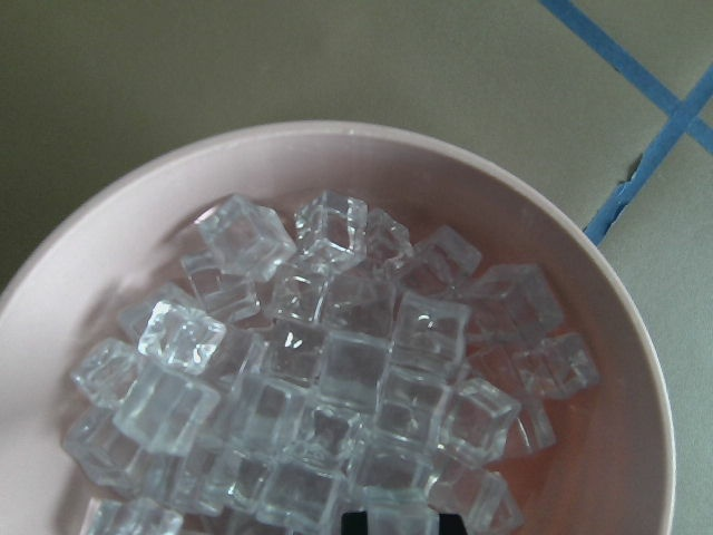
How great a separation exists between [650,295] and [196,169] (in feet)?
0.727

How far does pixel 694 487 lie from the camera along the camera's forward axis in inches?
10.05

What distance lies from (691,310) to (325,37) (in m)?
0.221

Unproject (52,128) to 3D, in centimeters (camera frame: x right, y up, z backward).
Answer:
(-13.5, 6.1, -22.8)

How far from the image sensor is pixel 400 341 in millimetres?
181

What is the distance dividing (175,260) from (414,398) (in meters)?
0.099

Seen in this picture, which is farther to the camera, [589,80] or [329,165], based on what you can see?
[589,80]

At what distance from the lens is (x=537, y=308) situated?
178mm

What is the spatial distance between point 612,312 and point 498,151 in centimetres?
11.4

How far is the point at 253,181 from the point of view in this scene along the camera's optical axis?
0.542ft

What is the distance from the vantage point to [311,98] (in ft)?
0.778

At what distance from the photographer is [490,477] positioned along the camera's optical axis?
189 millimetres

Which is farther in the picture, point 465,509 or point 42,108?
point 42,108

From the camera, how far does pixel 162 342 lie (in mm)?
172

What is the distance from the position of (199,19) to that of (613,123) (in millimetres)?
201

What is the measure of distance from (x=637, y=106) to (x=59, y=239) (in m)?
0.254

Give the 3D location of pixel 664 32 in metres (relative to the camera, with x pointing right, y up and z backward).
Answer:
(0.151, 0.115, -0.252)

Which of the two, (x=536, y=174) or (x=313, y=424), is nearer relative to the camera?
(x=313, y=424)

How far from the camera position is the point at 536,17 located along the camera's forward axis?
24.6 centimetres

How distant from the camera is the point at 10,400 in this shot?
0.496ft

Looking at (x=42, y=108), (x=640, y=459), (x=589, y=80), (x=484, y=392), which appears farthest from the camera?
(x=589, y=80)

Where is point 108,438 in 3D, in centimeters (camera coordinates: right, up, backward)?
(-8.4, -5.9, -17.4)

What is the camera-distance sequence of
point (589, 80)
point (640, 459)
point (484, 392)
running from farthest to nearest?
point (589, 80)
point (484, 392)
point (640, 459)
